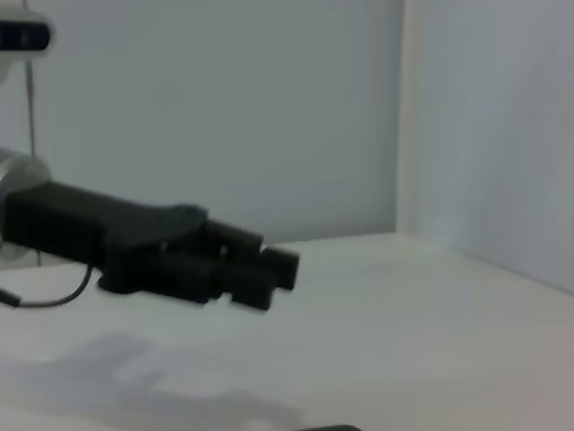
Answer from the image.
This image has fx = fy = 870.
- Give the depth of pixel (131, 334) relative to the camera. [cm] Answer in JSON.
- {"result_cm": 63.0}
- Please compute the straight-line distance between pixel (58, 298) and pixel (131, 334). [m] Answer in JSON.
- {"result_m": 0.105}
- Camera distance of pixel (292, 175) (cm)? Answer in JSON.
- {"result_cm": 89.8}
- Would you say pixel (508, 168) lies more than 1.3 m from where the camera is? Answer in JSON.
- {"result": false}
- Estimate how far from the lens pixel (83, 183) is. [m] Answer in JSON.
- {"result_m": 0.801}
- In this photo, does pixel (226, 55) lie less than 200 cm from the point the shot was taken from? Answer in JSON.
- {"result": true}
